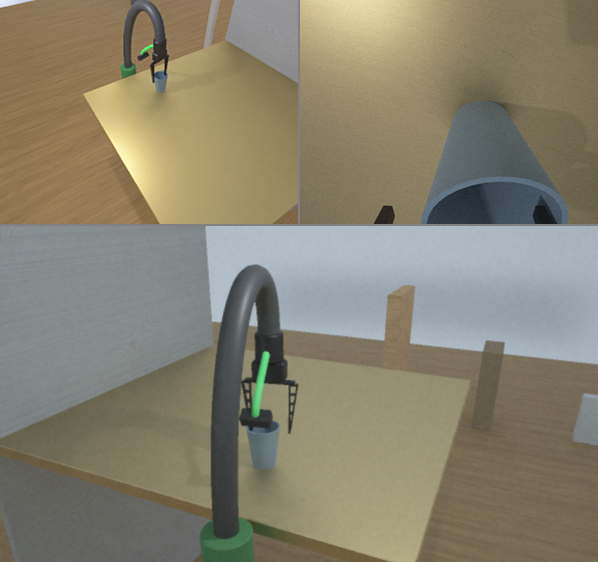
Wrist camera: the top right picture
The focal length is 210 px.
> Does the cup appear on the left or right relative to the tool tip?
right
